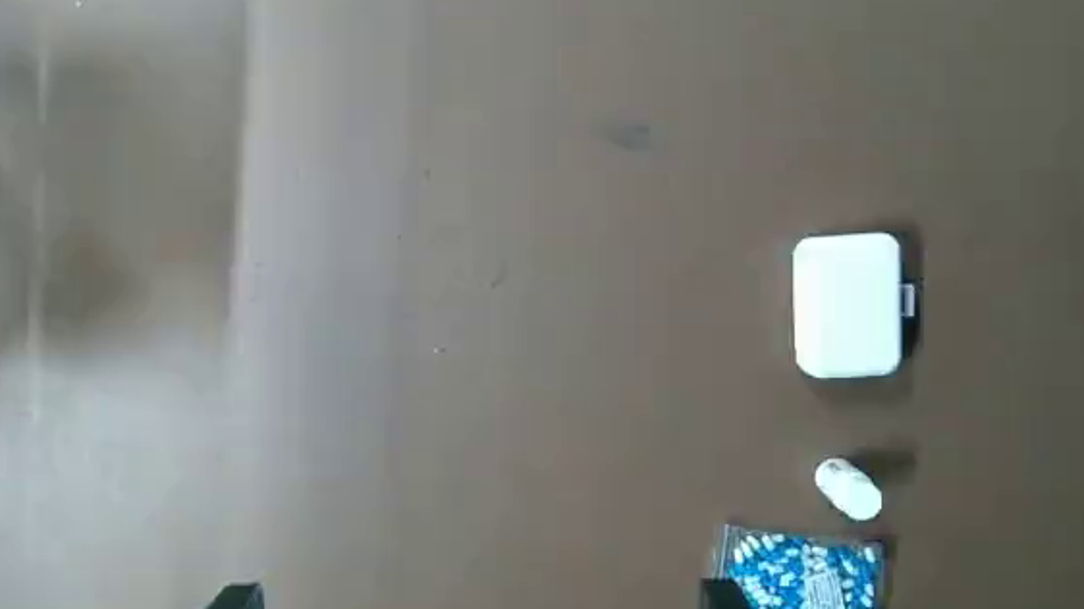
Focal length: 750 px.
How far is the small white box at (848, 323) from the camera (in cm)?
56.2
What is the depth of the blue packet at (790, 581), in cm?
61.8
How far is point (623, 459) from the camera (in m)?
0.611
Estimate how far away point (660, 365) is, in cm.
60.0
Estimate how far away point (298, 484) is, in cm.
62.1
